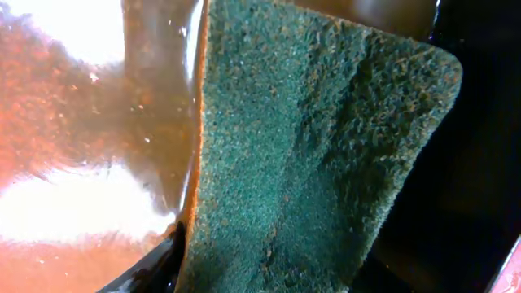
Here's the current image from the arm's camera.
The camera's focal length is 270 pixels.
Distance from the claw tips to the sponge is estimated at 0.046 m.
